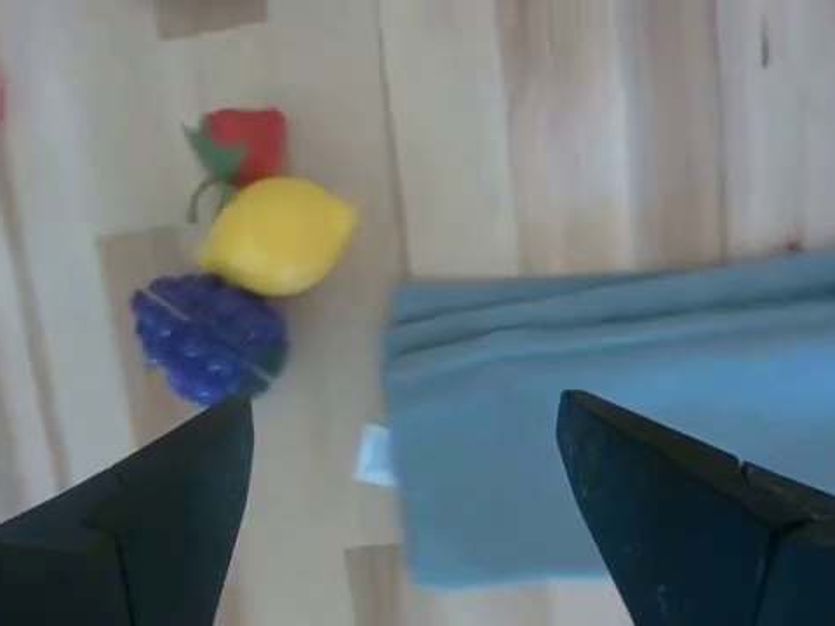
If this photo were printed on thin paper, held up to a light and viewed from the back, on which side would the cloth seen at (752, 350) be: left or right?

Left.

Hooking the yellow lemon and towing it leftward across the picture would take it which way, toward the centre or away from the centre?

Away from the centre.

